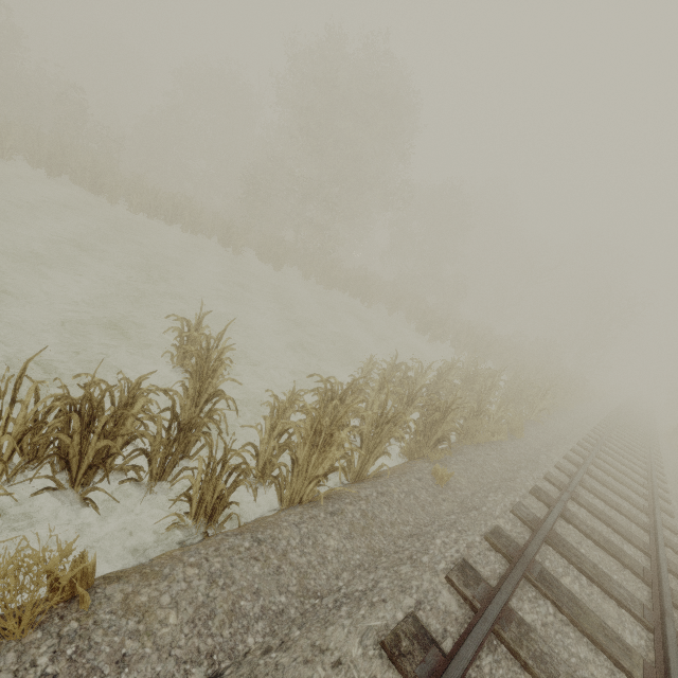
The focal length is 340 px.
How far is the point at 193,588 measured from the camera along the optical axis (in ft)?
8.91

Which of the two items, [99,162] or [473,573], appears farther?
[99,162]

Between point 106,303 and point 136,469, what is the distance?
248 inches

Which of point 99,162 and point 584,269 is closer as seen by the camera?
point 99,162

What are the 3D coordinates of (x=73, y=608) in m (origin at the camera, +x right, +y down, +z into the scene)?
(-1.83, 1.86, 2.34)

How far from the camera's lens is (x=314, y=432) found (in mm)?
4289

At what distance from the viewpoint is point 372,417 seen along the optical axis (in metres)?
5.21

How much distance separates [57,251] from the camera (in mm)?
10109

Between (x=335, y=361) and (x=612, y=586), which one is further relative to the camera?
(x=335, y=361)

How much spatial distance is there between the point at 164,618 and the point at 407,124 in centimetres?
3027

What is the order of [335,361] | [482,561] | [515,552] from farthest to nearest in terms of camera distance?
[335,361]
[515,552]
[482,561]

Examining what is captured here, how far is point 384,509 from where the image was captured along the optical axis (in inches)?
177

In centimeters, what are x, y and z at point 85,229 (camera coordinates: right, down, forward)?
(-981, -424, 1310)

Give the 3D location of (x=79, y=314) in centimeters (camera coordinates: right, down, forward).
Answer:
(-578, -56, 757)

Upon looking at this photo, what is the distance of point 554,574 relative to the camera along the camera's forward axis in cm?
455

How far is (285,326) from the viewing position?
1262 centimetres

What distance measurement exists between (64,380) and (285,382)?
4.48 m

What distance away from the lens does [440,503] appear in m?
5.14

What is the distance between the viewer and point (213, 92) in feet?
101

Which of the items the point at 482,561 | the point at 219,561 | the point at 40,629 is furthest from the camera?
the point at 482,561

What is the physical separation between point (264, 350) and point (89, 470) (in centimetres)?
670
